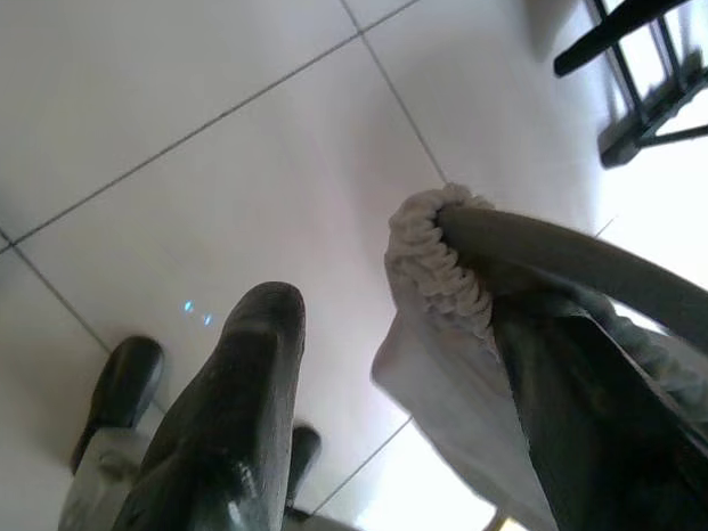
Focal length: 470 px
Straight-line distance, point column 445, row 211 to point column 637, row 186, in mm?

1046

Distance of point column 95, row 370 from the lens, in mm?

572

How far are point column 411, row 211 and point column 95, row 370 from each other, in mm?

602

